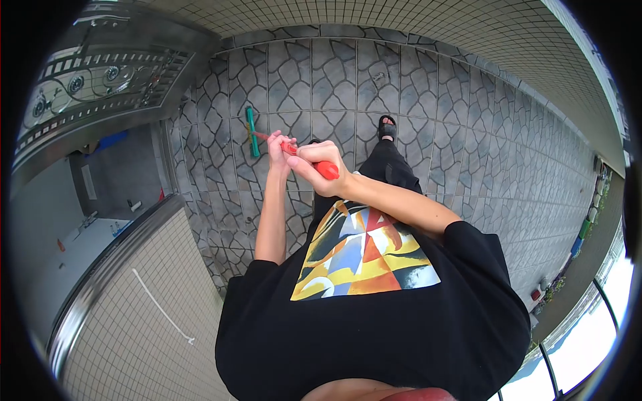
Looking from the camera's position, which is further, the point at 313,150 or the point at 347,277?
the point at 313,150

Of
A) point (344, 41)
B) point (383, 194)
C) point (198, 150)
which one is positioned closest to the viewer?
point (383, 194)

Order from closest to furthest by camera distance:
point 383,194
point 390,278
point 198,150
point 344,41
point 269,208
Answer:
point 390,278 → point 383,194 → point 269,208 → point 344,41 → point 198,150

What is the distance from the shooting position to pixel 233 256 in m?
1.870

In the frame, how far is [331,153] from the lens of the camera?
0.295 m

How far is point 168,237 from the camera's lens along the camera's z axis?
1.295m

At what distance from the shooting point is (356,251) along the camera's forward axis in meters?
0.293

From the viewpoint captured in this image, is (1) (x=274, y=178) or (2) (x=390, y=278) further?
(1) (x=274, y=178)

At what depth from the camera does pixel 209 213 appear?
1.633 metres

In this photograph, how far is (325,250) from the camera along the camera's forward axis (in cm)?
31.7

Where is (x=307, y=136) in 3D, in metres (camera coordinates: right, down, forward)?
(-0.124, -0.519, 1.339)

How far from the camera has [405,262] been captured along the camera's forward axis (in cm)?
25.8

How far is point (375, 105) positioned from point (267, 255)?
4.008 ft

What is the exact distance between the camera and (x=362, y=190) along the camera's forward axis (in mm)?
338

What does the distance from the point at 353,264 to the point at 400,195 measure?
0.506 ft

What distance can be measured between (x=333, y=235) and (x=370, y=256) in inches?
3.08

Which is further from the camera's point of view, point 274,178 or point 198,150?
point 198,150

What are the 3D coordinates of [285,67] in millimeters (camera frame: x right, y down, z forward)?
(-266, -965, 1098)

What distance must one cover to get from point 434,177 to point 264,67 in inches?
58.95

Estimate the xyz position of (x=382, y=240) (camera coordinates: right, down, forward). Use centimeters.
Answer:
(9.0, 4.5, 32.1)

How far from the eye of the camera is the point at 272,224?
47.2 centimetres

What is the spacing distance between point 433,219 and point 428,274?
141 millimetres

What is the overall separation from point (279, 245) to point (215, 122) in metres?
1.291
